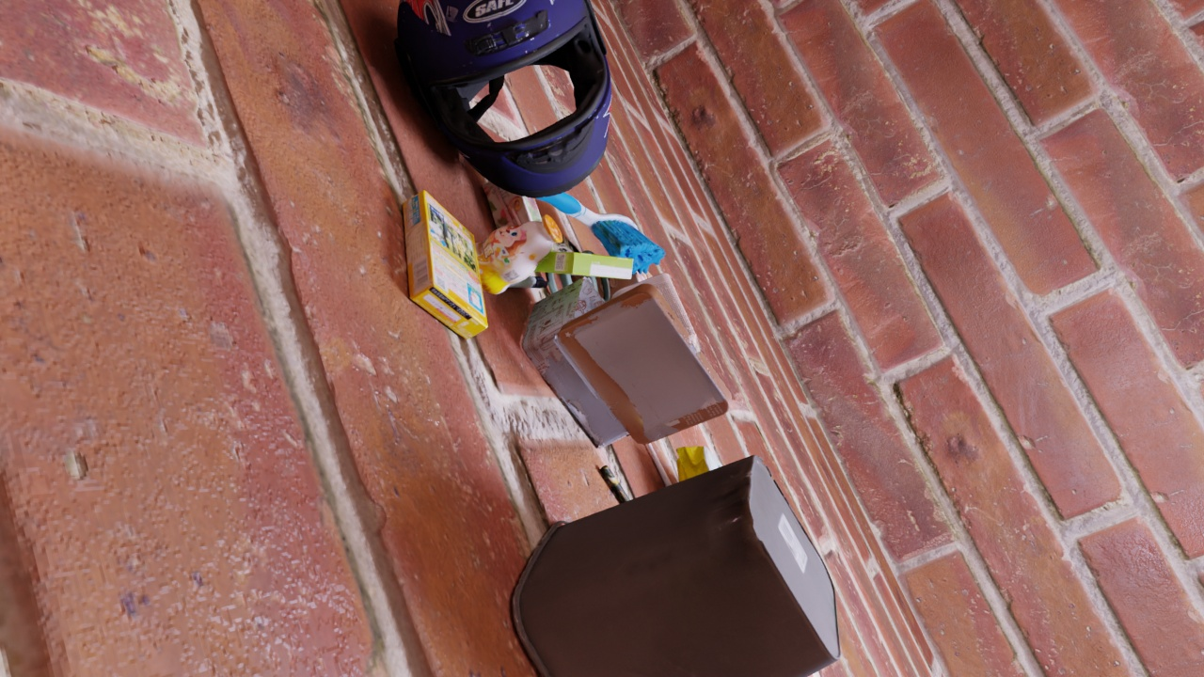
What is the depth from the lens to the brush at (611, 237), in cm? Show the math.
Opposite edges: (562, 192), (655, 265)
Real size across the line of sight ≈ 16.5 cm
Size in pixels = √((655 - 562)² + (265 - 192)²) = 118 px
Focal length ≈ 860 px
Distance from the camera = focal length × real size / size in pixels = 860 × 16.5 / 118 = 120.3 cm
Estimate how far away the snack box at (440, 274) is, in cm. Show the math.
Opposite edges: (431, 195), (449, 329)
Real size across the line of sight ≈ 13.7 cm
Size in pixels = √((449 - 431)² + (329 - 195)²) = 135 px
Distance from the camera = focal length × real size / size in pixels = 860 × 13.7 / 135 = 87.3 cm
